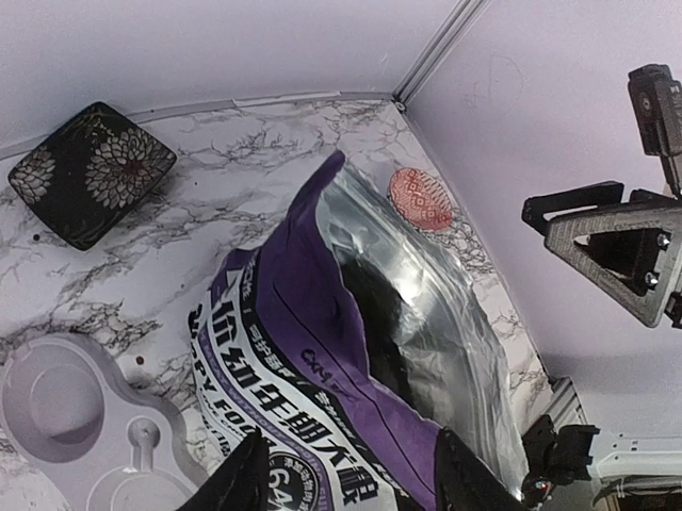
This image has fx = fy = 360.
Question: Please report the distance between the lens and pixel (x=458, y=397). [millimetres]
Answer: 186 millimetres

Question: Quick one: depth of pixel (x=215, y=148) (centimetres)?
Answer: 51 centimetres

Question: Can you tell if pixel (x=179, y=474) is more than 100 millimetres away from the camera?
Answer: yes

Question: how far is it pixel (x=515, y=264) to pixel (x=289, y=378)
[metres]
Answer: 0.61 metres

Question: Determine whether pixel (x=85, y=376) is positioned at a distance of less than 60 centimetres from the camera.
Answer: yes

